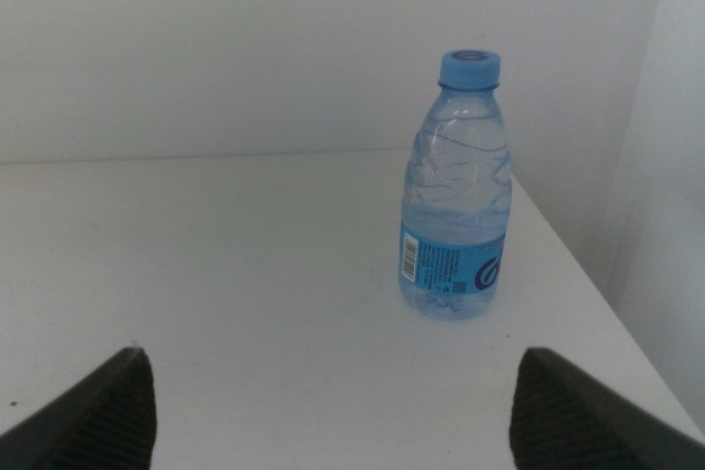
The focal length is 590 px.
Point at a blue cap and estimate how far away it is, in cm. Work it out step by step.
Location: (469, 72)
Edge pixels: (440, 69), (499, 69)
Apparent size = 499 − 440 = 59 px
Physical size ≈ 3.0 cm
Depth = focal length × physical size ÷ apparent size = 590 × 3.0 ÷ 59 = 30.0 cm
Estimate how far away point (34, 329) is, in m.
0.40
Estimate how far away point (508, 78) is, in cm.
60.2
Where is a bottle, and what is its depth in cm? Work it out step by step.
Location: (457, 176)
Edge pixels: (444, 317), (472, 51)
Apparent size = √((472 − 444)² + (317 − 51)²) = 267 px
Physical size ≈ 16.7 cm
Depth = focal length × physical size ÷ apparent size = 590 × 16.7 ÷ 267 = 36.9 cm
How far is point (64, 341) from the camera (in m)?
0.39
